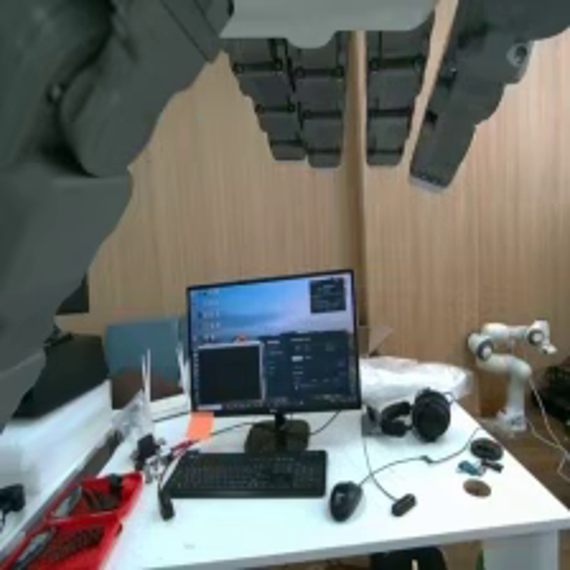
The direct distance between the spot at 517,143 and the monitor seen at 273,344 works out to 2.6 m.
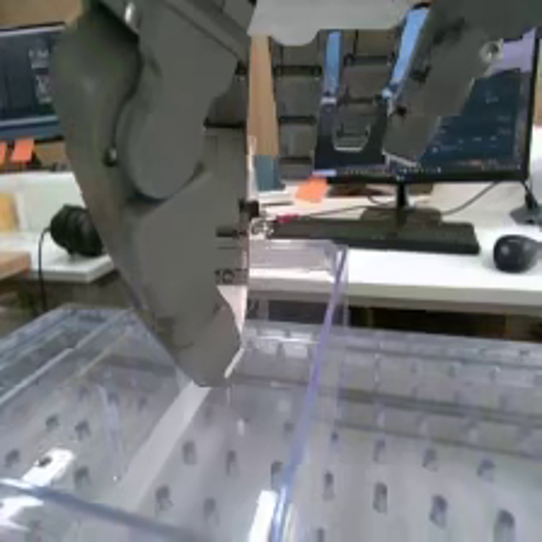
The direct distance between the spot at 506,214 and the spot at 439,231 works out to 0.3 m.
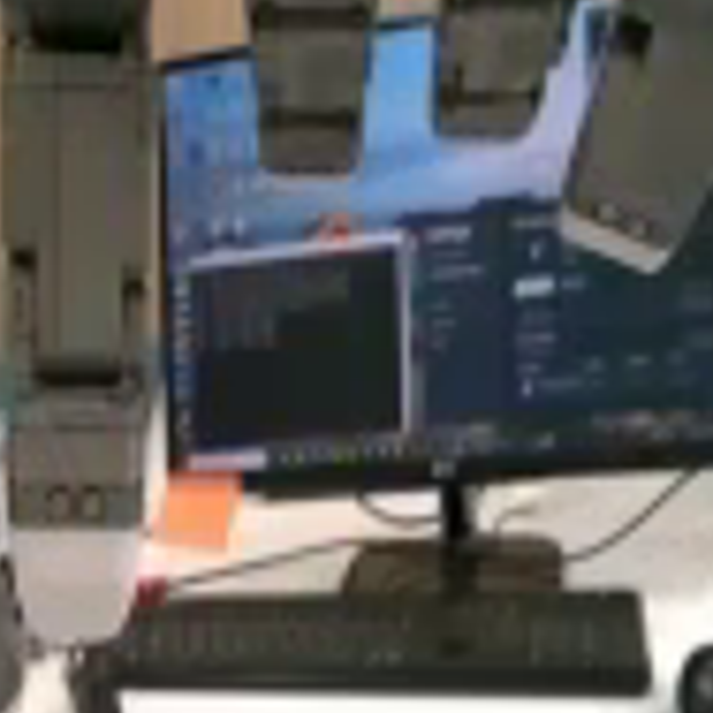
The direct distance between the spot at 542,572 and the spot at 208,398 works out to 0.3 m.
